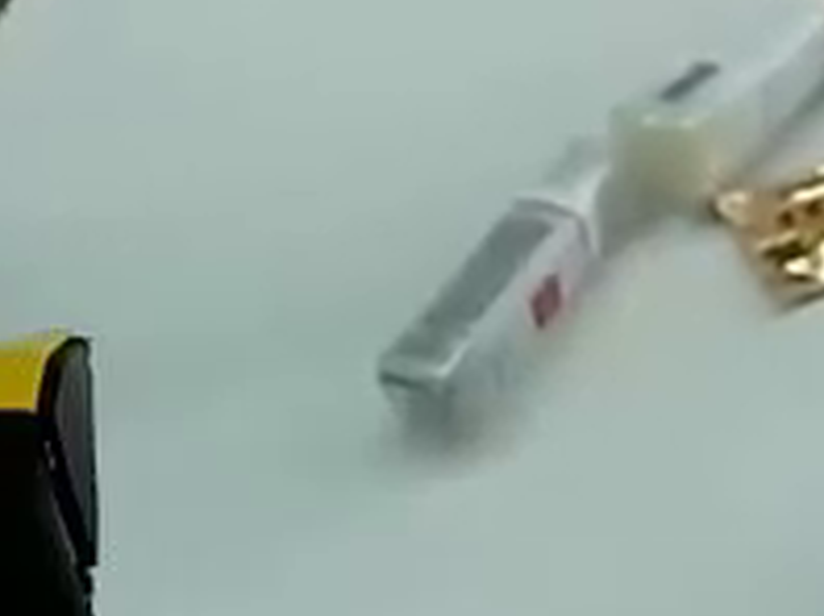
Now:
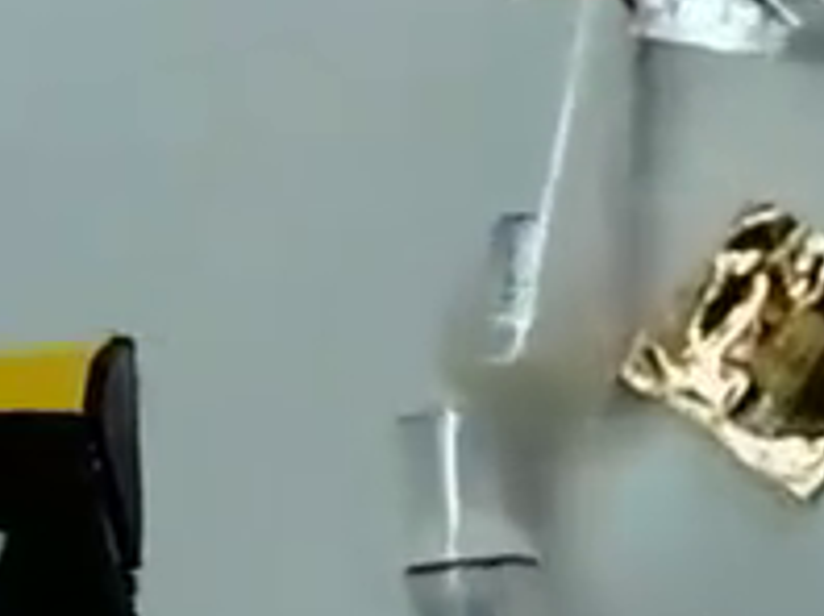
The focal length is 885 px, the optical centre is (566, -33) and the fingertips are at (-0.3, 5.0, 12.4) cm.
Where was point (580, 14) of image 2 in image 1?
[809, 7]
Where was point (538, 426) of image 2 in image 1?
[649, 207]
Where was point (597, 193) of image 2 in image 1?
[767, 108]
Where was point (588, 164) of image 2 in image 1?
[773, 91]
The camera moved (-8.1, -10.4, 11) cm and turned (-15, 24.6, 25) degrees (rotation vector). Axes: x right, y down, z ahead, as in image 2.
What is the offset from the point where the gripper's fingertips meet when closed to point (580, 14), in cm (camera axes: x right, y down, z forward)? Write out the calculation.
Same point in image 1: (809, 7)
Lens distortion: small
Without the rotation = (809, 7) rotated by (15, -24.6, -25) degrees = (376, -247)
Disparity in y = -247 - 14 = -261 px
Pixels from centre = -247 - (-33) = -214 px
Depth = (focal length × move down - pixels from centre × move ahead) / disparity = (885 × (-10.4) - (-214) × 11) / (-261) = (-9204 - (-2354)) / (-261) = -6850 / (-261) = 26.2 cm
Right of the camera = (x - centre x) × depth / focal length = (580 - 566) × 26.2 / 885 = 0.4 cm
Down from the camera = (y - centre y) × depth / focal length = (14 - (-33)) × 26.2 / 885 = 1.4 cm
From the fingertips = (right, down, depth) - fingertips = (0.4, 1.4, 26.2) - (-0.3, 5.0, 12.4) = (0.7, -3.6, 13.8) cm
Would closing now pinch that exact spot? no
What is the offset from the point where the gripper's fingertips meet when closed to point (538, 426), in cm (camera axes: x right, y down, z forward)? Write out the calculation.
Same point in image 1: (649, 207)
Lens distortion: too large to triangulate
Estimated depth ≈ 19.9 cm
Right of the camera ≈ -0.7 cm
Down from the camera ≈ 11.4 cm
From the fingertips = (right, down, depth) - fingertips = (-0.7, 11.4, 19.9) - (-0.3, 5.0, 12.4) = (-0.4, 6.4, 7.5) cm
Would closing now pinch that exact spot? no
